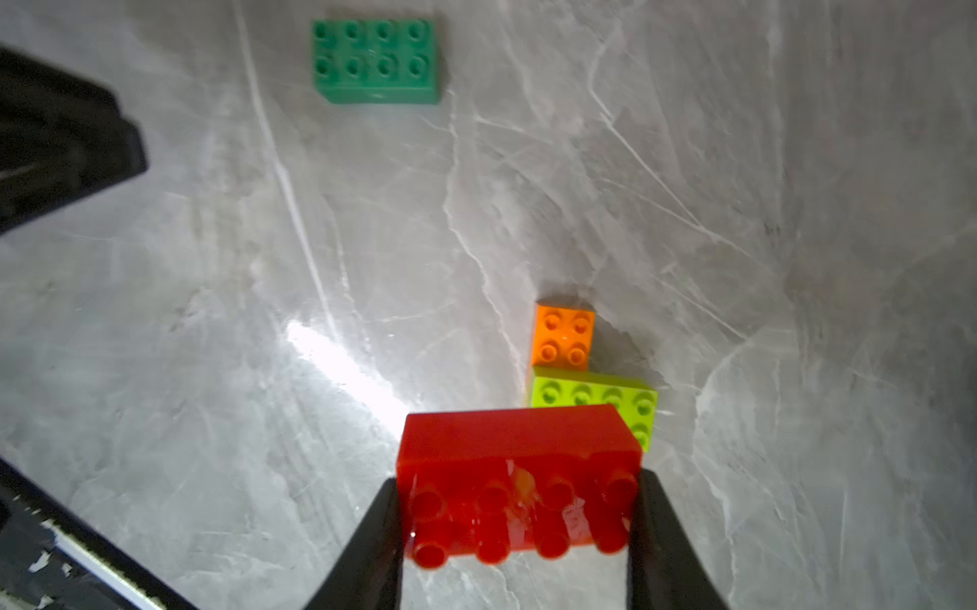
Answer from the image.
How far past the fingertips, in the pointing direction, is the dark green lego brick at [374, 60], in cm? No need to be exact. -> 15
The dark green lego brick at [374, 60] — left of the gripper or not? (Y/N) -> Y
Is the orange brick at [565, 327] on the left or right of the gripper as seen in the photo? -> right
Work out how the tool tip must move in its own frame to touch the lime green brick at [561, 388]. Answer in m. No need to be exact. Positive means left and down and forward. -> -0.04, 0.03, 0.08
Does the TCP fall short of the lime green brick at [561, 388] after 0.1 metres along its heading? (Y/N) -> N
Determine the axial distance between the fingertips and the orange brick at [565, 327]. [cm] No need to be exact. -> 10
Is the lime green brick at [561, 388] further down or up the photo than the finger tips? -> up
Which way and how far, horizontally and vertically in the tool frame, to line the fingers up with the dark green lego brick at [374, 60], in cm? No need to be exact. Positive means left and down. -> 6, -11
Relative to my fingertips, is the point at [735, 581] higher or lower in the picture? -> lower
